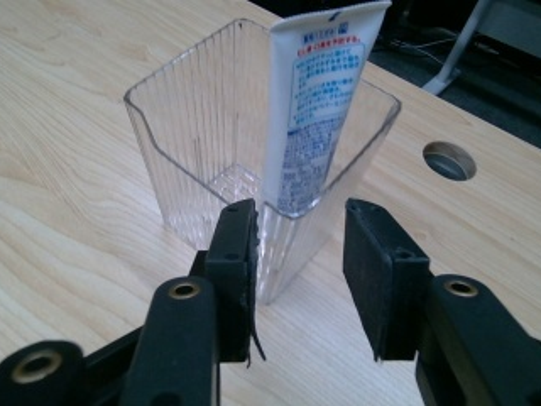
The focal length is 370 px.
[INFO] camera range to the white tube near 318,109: 168 mm
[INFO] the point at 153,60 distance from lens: 373 mm
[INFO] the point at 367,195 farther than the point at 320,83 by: 137 mm
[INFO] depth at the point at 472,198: 306 mm
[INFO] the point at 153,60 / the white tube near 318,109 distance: 270 mm
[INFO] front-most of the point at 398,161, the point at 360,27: the point at 360,27
